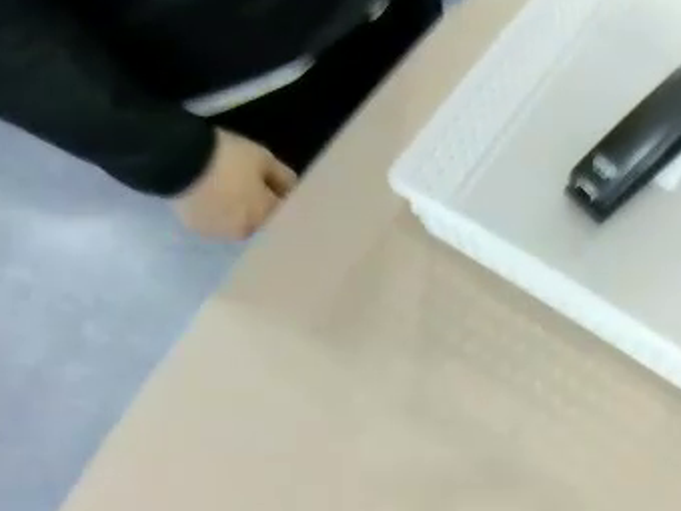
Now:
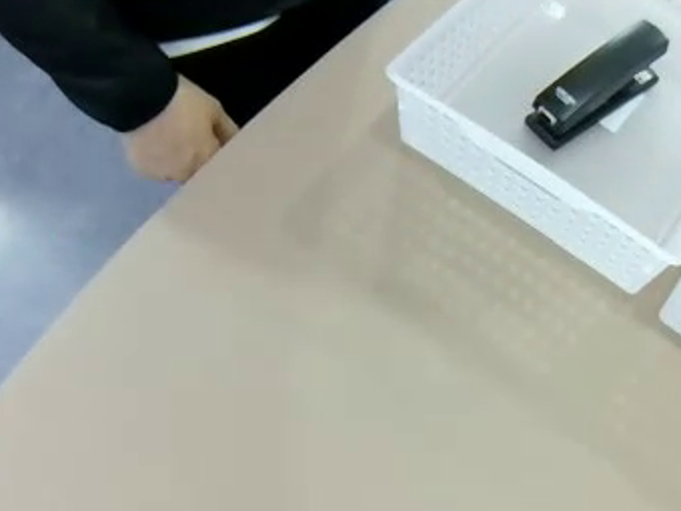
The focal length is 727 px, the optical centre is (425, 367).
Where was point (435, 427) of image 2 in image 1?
out of view
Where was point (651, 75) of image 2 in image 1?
out of view
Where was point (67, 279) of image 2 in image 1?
[166, 299]
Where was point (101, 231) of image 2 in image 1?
[195, 247]
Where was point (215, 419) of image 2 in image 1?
out of view
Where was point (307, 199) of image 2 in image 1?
[333, 308]
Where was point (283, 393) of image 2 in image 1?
out of view
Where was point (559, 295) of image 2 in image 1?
[608, 399]
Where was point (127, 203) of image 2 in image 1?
hidden
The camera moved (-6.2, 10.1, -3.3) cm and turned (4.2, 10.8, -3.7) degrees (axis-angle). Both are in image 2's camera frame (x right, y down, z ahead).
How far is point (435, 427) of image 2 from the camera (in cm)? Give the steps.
Same point in image 1: out of view, so can't triangulate
Estimated depth ≈ 43.1 cm
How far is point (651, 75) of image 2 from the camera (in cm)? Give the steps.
Same point in image 1: out of view, so can't triangulate
Estimated depth ≈ 51.2 cm
